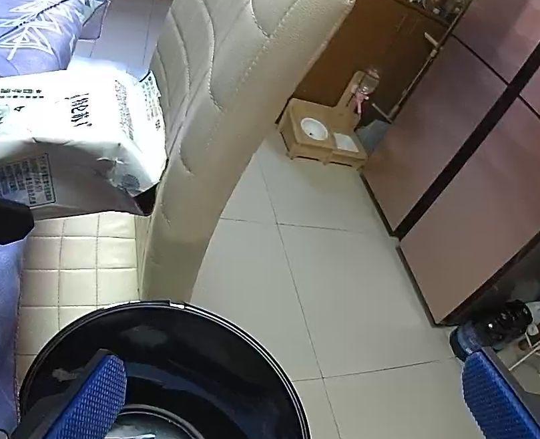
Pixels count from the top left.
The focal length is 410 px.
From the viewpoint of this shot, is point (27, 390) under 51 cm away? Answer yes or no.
Yes
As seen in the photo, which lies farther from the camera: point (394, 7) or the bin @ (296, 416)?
Point (394, 7)
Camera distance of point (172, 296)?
44.4 cm
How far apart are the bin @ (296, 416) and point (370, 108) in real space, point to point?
176.6 cm
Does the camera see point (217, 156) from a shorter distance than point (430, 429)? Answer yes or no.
Yes
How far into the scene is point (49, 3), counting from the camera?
47.3 cm
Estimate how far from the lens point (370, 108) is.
185.7 cm
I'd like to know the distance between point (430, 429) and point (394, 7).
160.5 cm
